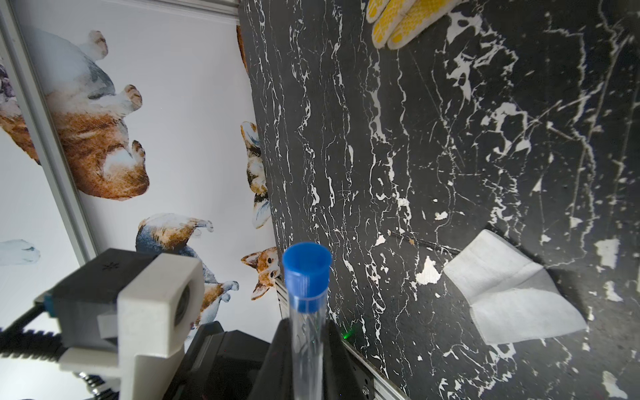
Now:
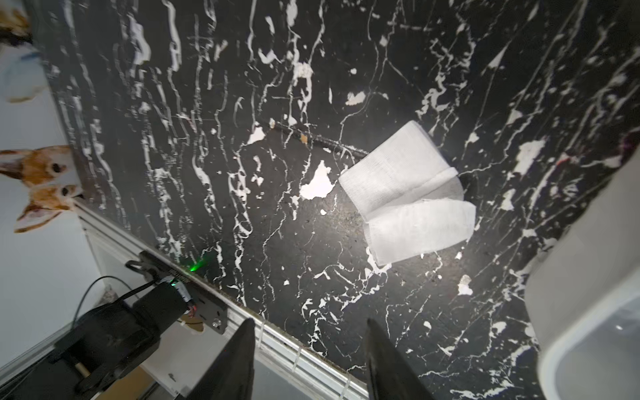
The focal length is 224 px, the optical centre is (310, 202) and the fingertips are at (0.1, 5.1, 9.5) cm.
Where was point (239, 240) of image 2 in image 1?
[377, 315]
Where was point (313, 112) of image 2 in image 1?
[414, 225]
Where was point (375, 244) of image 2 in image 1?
[483, 326]
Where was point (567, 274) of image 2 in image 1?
out of view
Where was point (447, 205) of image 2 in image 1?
[540, 294]
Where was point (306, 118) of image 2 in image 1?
[410, 229]
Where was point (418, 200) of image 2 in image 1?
[509, 289]
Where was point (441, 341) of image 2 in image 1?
out of view
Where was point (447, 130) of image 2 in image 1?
[520, 233]
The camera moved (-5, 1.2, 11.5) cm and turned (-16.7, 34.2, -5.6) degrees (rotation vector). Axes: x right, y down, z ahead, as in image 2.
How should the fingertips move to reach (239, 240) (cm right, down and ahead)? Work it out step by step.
In image 1: (377, 315)
Lens distortion: small
Corrected for the turn = (377, 315) rotated by (16.7, -34.2, 5.6) degrees = (231, 240)
Disparity in x = 231 - 239 = -8 px, too small to triangulate
Depth by eye ≈ 28.0 cm
Right of the camera ≈ -8.9 cm
Down from the camera ≈ 4.4 cm
From the fingertips = (right, down, depth) - fingertips = (-8.9, 4.4, 28.0) - (0.1, 5.1, 9.5) = (-9.0, -0.7, 18.5) cm
Between the fingers? no
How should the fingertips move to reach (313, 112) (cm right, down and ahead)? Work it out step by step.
In image 1: (414, 225)
Lens distortion: small, but non-square pixels can throw off triangulation
Depth by eye ≈ 18.2 cm
Right of the camera ≈ 0.3 cm
Down from the camera ≈ -6.8 cm
From the fingertips = (right, down, depth) - fingertips = (0.3, -6.8, 18.2) - (0.1, 5.1, 9.5) = (0.2, -11.9, 8.7) cm
Between the fingers? no
